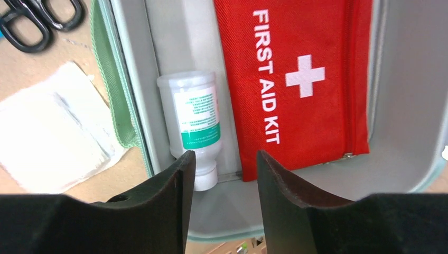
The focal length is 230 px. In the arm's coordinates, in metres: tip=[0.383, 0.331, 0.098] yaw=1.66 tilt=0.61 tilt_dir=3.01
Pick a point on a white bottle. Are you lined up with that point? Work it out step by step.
White bottle: pixel (187, 87)
Going straight down, the gripper lands at: (219, 135)
Gap right in the image ≈ -0.023 m
Gap up in the image ≈ 0.040 m
Image right, in the arm's axes = (cos(yaw), sin(yaw)) = (cos(1.66), sin(1.66)) = (-0.089, 0.996)
Image up, in the arm's axes = (-sin(yaw), cos(yaw)) = (-0.996, -0.089)
Move = gap right × image right + gap up × image up = -0.023 × (-0.089, 0.996) + 0.040 × (-0.996, -0.089) = (-0.038, -0.026) m
New position = tip + move = (0.383, 0.331) + (-0.038, -0.026) = (0.345, 0.305) m
Distance to move = √((-0.038)² + (-0.026)²) = 0.046 m
Lined up (within 0.02 m)? 0.046 ≥ 0.02, so no
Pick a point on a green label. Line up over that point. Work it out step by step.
Green label: pixel (196, 139)
Going straight down, the gripper lands at: (219, 135)
Gap right in the image ≈ -0.018 m
Gap up in the image ≈ 0.001 m
Image right, in the arm's axes = (cos(yaw), sin(yaw)) = (cos(1.66), sin(1.66)) = (-0.089, 0.996)
Image up, in the arm's axes = (-sin(yaw), cos(yaw)) = (-0.996, -0.089)
Move = gap right × image right + gap up × image up = -0.018 × (-0.089, 0.996) + 0.001 × (-0.996, -0.089) = (0.001, -0.018) m
New position = tip + move = (0.383, 0.331) + (0.001, -0.018) = (0.384, 0.313) m
Distance to move = √(0.001² + (-0.018)²) = 0.018 m
Already lined up (within 0.02 m)? 0.018 < 0.02, so yes
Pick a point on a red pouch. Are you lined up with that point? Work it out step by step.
Red pouch: pixel (294, 42)
Going straight down, the gripper lands at: (219, 135)
Gap right in the image ≈ 0.066 m
Gap up in the image ≈ 0.073 m
Image right, in the arm's axes = (cos(yaw), sin(yaw)) = (cos(1.66), sin(1.66)) = (-0.089, 0.996)
Image up, in the arm's axes = (-sin(yaw), cos(yaw)) = (-0.996, -0.089)
Move = gap right × image right + gap up × image up = 0.066 × (-0.089, 0.996) + 0.073 × (-0.996, -0.089) = (-0.079, 0.059) m
New position = tip + move = (0.383, 0.331) + (-0.079, 0.059) = (0.304, 0.390) m
Distance to move = √((-0.079)² + 0.059²) = 0.099 m
Lined up (within 0.02 m)? 0.099 ≥ 0.02, so no
